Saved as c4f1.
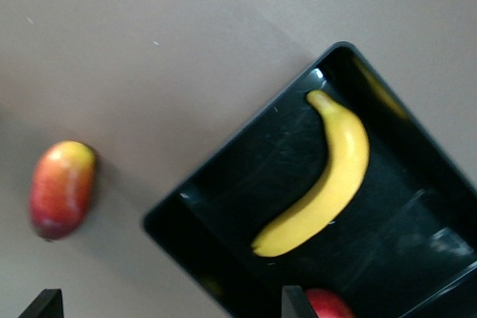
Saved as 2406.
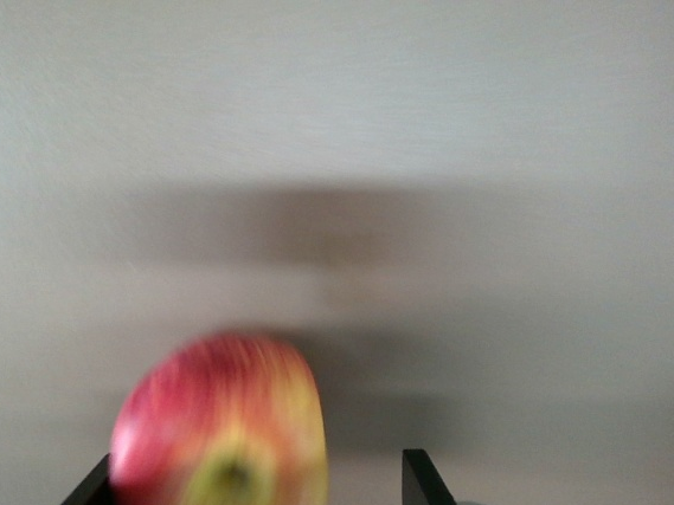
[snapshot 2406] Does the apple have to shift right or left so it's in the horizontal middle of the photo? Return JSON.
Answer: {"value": "right"}
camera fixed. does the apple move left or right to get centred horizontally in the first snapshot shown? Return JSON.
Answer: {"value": "left"}
